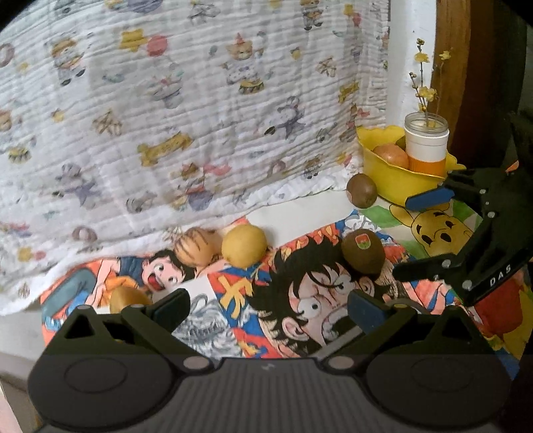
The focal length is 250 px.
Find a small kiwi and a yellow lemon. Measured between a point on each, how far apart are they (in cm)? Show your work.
Small kiwi: at (361, 190), depth ≈ 39.5 cm
Yellow lemon: at (245, 244), depth ≈ 30.8 cm
Difference across the image ≈ 20.7 cm
Depth difference = 39.5 − 30.8 = 8.7 cm
Distance = √(difference across the image² + depth difference²) = √(20.7² + 8.7²) = 22.5 cm
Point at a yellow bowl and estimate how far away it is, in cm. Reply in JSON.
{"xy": [396, 184], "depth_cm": 37.3}
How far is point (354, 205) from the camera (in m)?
0.422
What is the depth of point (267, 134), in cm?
34.3
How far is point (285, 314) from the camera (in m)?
0.282
